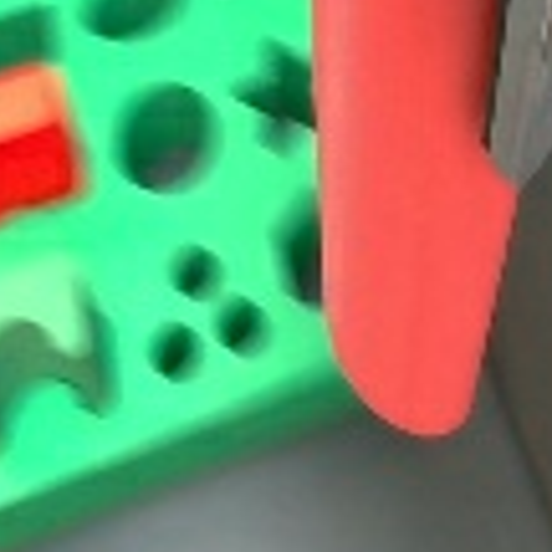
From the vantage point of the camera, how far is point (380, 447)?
1.364 feet

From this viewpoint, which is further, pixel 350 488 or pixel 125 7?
pixel 125 7

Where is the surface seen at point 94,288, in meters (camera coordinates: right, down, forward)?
(-0.086, 0.004, 0.400)

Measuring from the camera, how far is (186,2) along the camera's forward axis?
0.457 metres

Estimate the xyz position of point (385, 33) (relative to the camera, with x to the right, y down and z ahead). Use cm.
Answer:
(1.9, -3.1, 13.1)

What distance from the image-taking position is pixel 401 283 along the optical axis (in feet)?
0.593

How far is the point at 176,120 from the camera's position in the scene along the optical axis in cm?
46.0

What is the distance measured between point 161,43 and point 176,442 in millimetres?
169

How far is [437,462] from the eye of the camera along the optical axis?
0.411 metres

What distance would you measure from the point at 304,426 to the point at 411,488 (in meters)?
0.059

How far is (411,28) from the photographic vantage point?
0.420 ft

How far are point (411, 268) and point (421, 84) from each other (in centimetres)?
4.7

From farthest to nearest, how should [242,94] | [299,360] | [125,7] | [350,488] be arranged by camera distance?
[125,7]
[242,94]
[350,488]
[299,360]

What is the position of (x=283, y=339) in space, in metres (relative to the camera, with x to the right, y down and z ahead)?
(0.004, 0.022, 0.385)

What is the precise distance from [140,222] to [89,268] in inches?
1.16

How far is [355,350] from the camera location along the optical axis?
0.687 feet

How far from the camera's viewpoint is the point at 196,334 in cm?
39.0

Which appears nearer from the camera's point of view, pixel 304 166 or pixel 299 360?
pixel 299 360

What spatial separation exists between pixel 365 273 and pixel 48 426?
235 millimetres

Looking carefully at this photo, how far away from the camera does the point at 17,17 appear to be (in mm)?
465

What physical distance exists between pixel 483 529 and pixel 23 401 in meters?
0.224

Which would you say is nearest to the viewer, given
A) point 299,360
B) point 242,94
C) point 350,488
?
point 299,360
